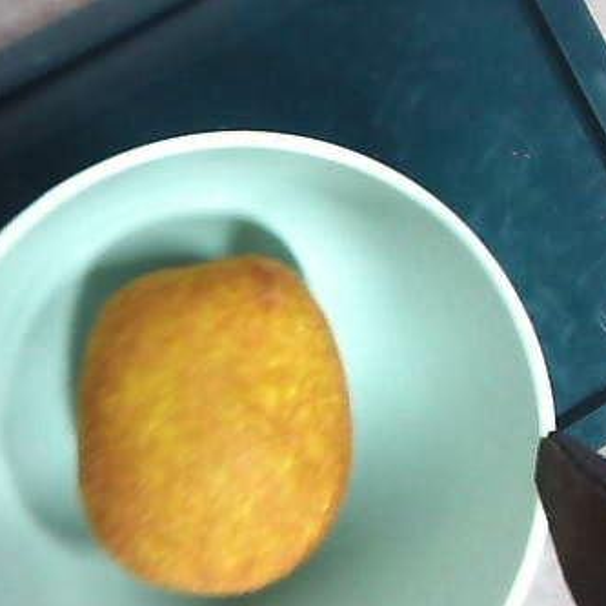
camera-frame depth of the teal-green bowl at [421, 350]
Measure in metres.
0.187 metres.

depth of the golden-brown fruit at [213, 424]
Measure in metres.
0.159 metres.

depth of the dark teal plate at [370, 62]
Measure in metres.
0.217 metres.

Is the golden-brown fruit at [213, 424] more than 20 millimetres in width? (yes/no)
Yes.

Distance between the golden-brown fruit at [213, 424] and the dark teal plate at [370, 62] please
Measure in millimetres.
109 millimetres.

